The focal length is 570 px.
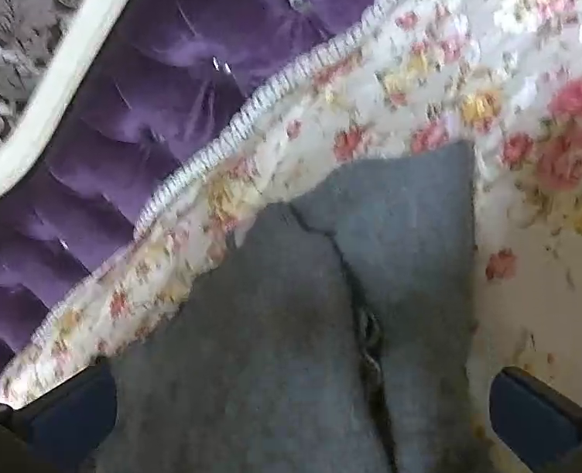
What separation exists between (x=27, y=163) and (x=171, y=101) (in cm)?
20.5

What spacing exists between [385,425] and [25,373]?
49.4 centimetres

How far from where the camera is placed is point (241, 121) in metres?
0.46

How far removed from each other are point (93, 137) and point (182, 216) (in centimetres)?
15.0

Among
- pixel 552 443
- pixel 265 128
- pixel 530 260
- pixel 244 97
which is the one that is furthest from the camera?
pixel 244 97

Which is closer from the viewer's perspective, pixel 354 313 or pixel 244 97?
pixel 354 313

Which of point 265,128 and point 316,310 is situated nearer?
point 316,310

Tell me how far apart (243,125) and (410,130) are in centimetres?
20.7

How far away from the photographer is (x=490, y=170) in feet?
0.71

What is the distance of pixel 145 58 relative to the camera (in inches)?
17.81

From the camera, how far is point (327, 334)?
19.7 centimetres

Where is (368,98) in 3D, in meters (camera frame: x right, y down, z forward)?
(0.044, -0.079, 0.323)

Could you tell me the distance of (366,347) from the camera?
0.18 metres

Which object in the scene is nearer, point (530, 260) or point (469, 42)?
point (530, 260)

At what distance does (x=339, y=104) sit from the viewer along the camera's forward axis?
0.34 metres

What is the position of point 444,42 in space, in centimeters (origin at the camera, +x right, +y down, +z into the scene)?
(8.2, -10.5, 29.3)

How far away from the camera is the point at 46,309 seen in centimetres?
64.5

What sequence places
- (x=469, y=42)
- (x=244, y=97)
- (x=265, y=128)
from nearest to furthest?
(x=469, y=42) → (x=265, y=128) → (x=244, y=97)

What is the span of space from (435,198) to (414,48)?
13.7cm

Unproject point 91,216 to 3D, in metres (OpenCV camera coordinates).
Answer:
(-0.205, -0.021, 0.572)

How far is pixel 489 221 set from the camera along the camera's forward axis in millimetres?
202

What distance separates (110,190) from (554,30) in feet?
1.43

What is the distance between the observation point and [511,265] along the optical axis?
18.3 cm
